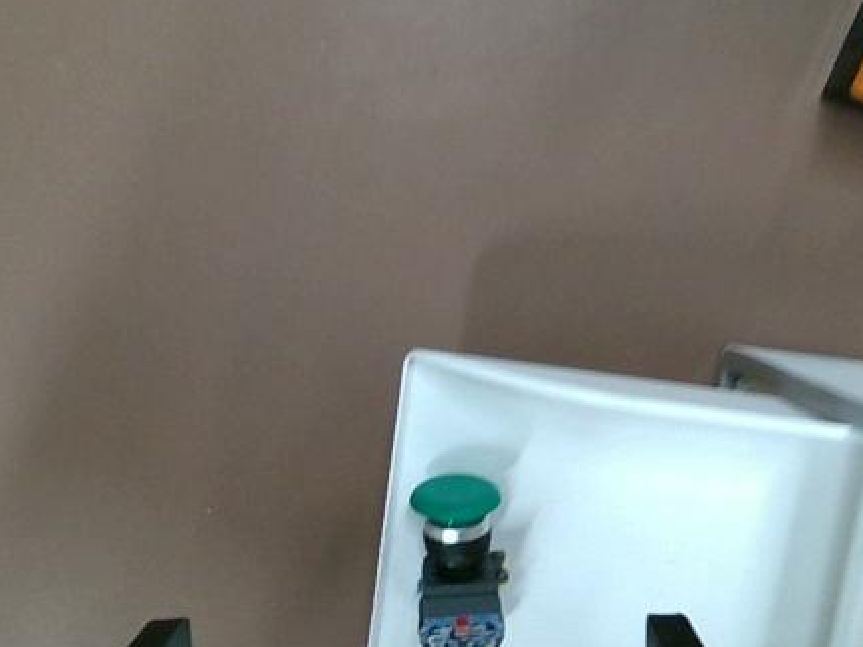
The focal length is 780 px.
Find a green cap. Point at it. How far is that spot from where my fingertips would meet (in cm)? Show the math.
Where the fingertips would meet: pixel (419, 631), depth ≈ 16.4 cm
Green cap: pixel (454, 500), depth ≈ 32.3 cm
Forward = object depth - fingertip depth = 32.3 - 16.4 = 15.9 cm
Right of the fingertips ≈ 0.4 cm
Down from the fingertips ≈ 0.4 cm
Total distance = √(forward² + right² + down²) = √(15.9² + 0.4² + 0.4²) = 15.9 cm
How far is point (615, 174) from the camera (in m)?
0.406
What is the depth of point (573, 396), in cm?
30.9
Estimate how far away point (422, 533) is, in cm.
34.0
